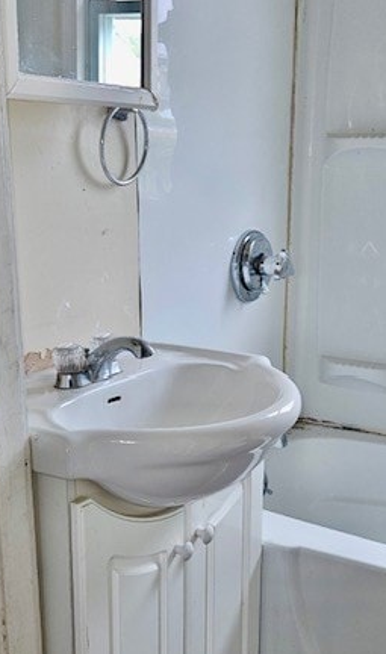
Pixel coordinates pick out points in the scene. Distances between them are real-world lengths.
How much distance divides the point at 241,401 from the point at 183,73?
81 centimetres

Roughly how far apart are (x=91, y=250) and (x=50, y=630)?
746 millimetres

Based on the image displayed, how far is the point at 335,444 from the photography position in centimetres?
243

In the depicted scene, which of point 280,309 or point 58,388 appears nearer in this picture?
point 58,388

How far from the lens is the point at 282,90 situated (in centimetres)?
234

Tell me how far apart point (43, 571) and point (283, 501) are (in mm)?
1308

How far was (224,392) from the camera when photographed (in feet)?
5.17

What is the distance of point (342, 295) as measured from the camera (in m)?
2.42

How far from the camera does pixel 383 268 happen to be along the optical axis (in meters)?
2.34

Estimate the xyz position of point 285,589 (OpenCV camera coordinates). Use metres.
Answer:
(0.20, 0.57, 1.71)

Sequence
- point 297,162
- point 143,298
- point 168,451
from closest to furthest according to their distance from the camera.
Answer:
point 168,451, point 143,298, point 297,162

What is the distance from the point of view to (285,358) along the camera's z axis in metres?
2.55

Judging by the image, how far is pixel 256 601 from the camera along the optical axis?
172 cm

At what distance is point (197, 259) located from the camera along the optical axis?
6.56ft

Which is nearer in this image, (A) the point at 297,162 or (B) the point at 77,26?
(B) the point at 77,26

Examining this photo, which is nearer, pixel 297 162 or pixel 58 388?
pixel 58 388

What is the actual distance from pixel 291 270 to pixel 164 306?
18.6 inches

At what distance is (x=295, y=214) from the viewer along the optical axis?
2.46 meters

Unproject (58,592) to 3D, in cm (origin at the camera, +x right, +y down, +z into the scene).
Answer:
(-21, 42, 125)

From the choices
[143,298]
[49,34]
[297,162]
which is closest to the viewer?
[49,34]

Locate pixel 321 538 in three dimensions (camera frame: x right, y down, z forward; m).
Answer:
(0.28, 0.46, 1.71)

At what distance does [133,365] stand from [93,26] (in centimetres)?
63

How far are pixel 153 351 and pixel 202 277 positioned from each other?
21.1 inches
